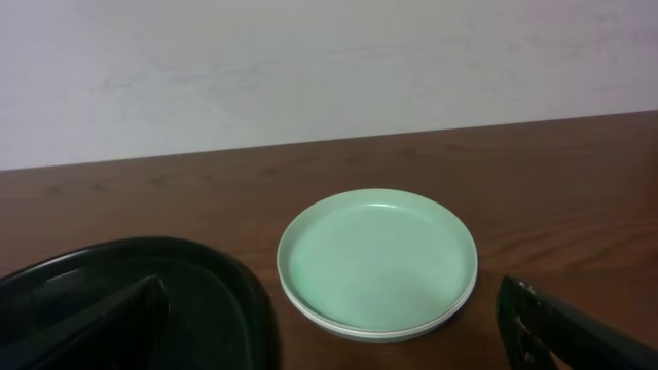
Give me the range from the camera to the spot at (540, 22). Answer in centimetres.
50.5
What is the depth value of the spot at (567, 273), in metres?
0.297
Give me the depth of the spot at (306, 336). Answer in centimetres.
27.5
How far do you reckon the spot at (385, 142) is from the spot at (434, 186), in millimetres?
160
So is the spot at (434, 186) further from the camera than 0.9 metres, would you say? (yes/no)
no
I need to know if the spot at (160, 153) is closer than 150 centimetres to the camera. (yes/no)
yes
